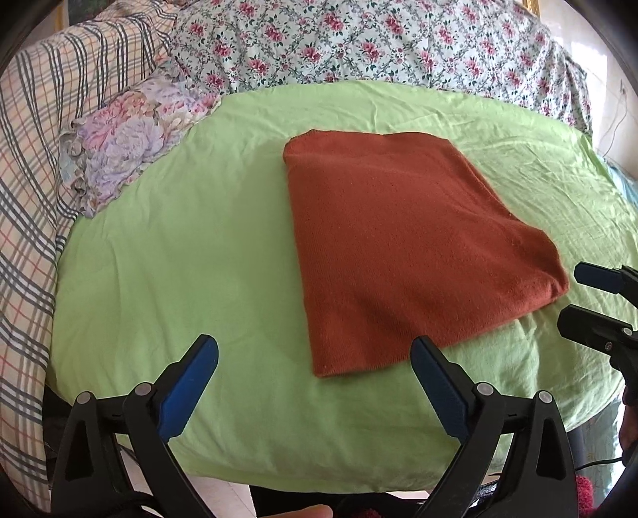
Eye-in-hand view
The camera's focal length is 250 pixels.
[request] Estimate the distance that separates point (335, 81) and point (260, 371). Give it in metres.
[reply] 0.644
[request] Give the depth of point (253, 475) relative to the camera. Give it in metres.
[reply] 0.133
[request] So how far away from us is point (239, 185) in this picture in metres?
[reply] 0.321
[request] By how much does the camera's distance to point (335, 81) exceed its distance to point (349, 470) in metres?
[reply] 0.366
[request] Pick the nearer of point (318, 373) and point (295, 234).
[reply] point (318, 373)
